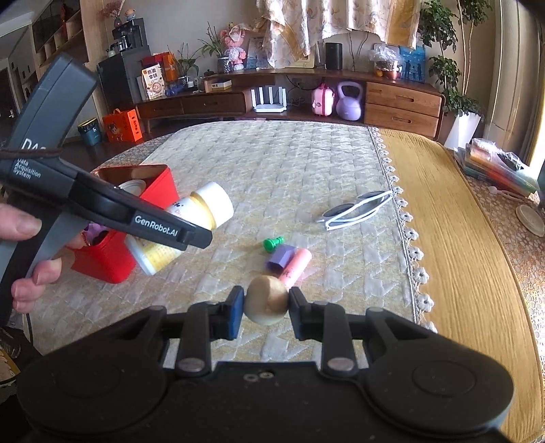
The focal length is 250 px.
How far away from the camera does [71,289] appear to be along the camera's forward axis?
0.264m

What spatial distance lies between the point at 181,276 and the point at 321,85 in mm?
1665

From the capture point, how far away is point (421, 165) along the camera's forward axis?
42.6cm

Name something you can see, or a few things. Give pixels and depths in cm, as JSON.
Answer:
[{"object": "beige wooden ball", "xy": [266, 300], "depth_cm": 12.5}, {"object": "red box", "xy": [115, 262], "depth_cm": 25.8}]

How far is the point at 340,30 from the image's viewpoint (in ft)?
4.113

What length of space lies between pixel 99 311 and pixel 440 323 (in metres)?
0.373

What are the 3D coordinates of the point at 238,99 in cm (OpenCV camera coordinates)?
(-20.7, -96.0, 165.2)

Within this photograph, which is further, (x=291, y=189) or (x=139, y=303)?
(x=291, y=189)

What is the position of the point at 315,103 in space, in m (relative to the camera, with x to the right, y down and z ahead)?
(0.316, -0.853, 1.500)

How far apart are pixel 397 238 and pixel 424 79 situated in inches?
68.90

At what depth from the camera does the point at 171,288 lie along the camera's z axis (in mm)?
262

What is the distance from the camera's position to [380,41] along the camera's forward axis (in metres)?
1.252

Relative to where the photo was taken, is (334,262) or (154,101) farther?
(154,101)

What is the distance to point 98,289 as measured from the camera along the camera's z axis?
264mm

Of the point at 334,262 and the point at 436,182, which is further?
the point at 436,182

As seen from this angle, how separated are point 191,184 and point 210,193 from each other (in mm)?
207

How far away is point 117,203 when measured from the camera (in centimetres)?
11.6

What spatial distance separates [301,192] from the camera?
37.6cm
